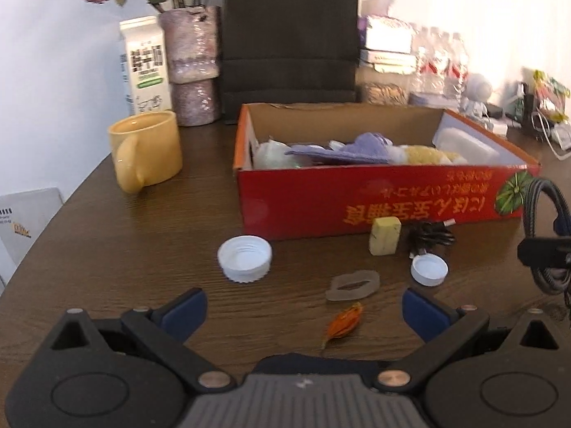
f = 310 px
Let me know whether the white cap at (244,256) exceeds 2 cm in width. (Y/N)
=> Y.
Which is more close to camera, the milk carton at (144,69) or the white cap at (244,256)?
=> I'd say the white cap.
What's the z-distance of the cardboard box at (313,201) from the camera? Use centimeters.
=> Its depth is about 25.0 cm.
